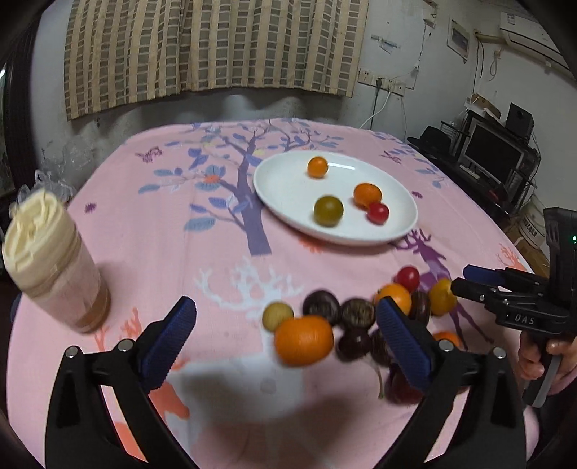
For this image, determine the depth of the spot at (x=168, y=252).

0.225 m

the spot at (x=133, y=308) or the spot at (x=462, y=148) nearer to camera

The spot at (x=133, y=308)

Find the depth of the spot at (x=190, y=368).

0.144 m

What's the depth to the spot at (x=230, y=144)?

0.447 m

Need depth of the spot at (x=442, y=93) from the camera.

0.979 m

